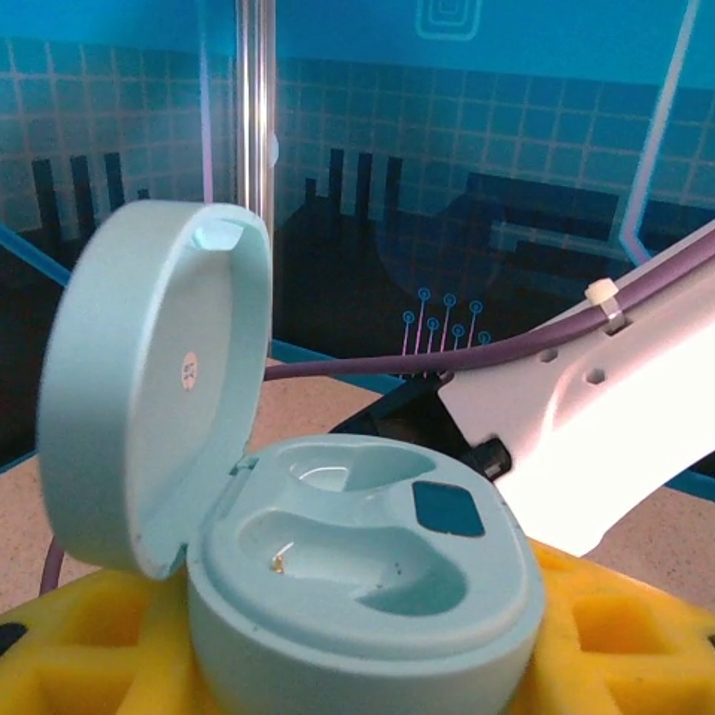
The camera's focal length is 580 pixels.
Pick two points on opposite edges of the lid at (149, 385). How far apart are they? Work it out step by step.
Real size ≈ 3.8 cm
Edges: (114, 566), (186, 203)
Apparent size = √((186 - 114)² + (566 - 203)²) = 370 px
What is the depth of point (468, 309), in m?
0.757
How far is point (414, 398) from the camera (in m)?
0.204
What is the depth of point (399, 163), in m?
0.731
